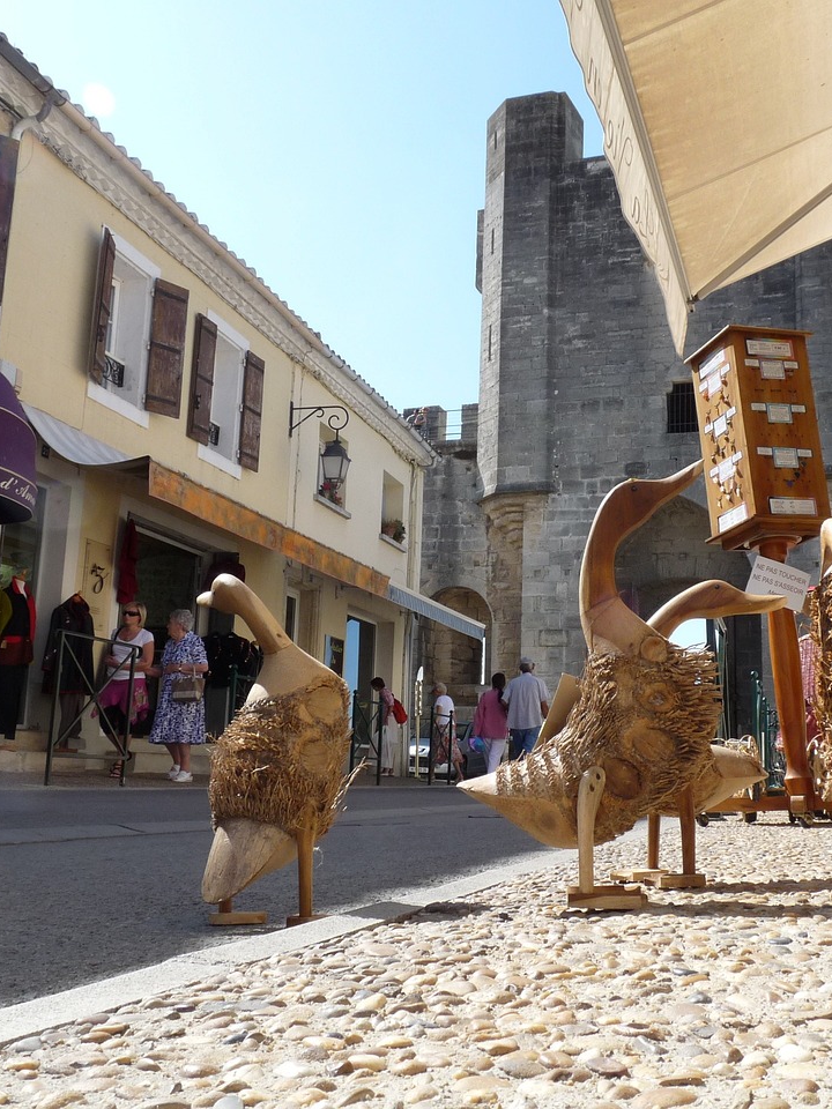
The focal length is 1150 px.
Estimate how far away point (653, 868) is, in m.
3.320
